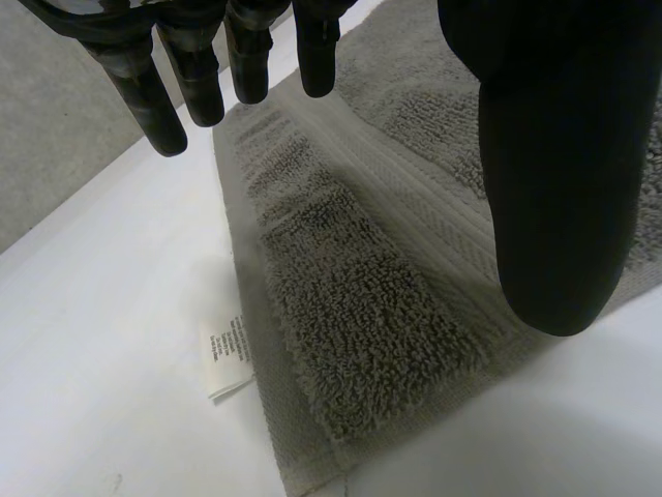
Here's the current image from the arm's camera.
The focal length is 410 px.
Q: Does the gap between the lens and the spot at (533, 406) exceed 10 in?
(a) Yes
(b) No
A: (b) No
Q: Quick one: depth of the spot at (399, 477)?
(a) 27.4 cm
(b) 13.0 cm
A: (b) 13.0 cm
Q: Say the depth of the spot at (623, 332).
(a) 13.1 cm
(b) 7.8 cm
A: (a) 13.1 cm
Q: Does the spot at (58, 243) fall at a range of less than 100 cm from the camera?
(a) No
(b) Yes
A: (b) Yes
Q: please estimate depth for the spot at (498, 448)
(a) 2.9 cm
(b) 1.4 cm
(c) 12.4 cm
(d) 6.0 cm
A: (c) 12.4 cm
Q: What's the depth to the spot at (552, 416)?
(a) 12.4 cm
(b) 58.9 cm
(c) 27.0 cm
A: (a) 12.4 cm
